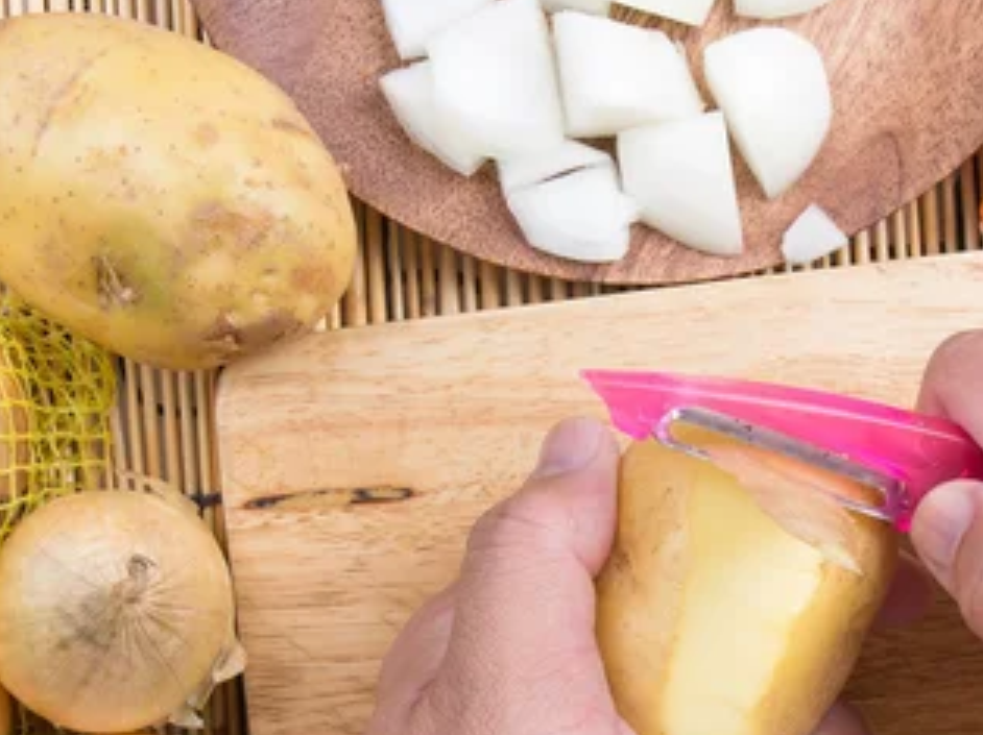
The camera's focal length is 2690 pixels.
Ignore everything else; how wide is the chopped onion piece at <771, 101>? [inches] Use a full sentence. The width of the chopped onion piece at <771, 101> is 1.2 in.
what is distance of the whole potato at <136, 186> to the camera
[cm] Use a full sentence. The distance between the lens and the whole potato at <136, 186> is 69.1 cm.
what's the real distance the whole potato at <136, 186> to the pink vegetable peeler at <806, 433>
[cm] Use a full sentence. Measured point to point, the whole potato at <136, 186> and the pink vegetable peeler at <806, 433> are 18.9 cm apart.
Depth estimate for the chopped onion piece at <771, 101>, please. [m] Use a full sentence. The chopped onion piece at <771, 101> sits 0.769 m from the camera.
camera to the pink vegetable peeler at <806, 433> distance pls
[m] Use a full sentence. The camera is separated from the pink vegetable peeler at <806, 433> by 0.645 m.
